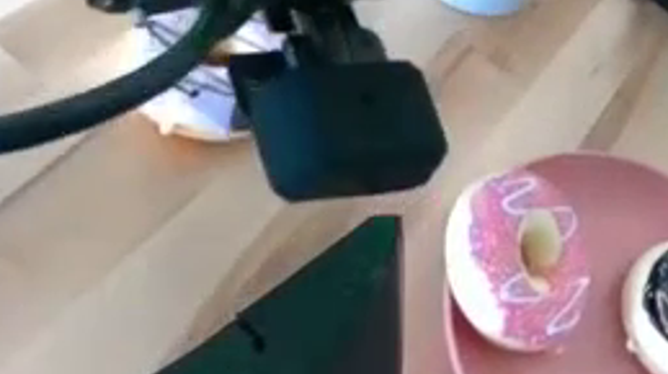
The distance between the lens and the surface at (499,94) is 49.8 cm.
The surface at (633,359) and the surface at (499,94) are 17.7 cm apart.
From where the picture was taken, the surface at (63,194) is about 40.0 cm away.
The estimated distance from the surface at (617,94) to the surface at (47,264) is 34.8 cm.
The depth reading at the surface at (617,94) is 52.4 cm.
